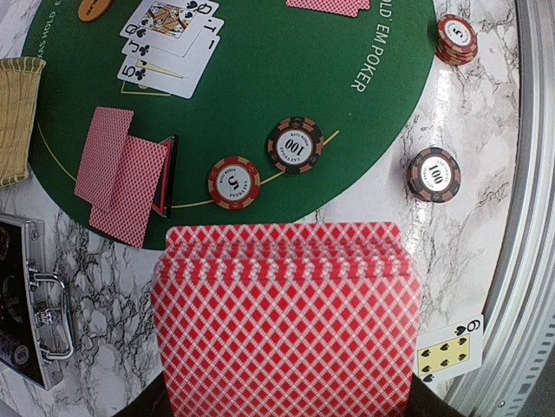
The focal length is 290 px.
**Which piece, right or left, would the top card near (162, 25) land in if the picture were sliced top to bottom at a point between the top card near (162, 25) and the chip near (296, 142)?**
left

**In which direction, left or right, would the top card near (162, 25) travel across the frame if it were taken away from the middle?**
left

